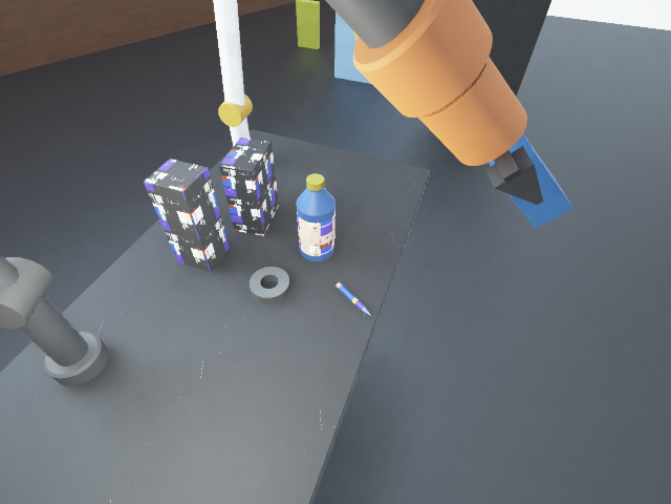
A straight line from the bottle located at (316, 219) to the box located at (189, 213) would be 206 mm long.
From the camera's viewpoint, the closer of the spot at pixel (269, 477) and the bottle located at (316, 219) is the spot at pixel (269, 477).
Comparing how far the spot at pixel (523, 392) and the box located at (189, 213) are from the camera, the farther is the spot at pixel (523, 392).
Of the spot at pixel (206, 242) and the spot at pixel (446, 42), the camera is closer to the spot at pixel (446, 42).
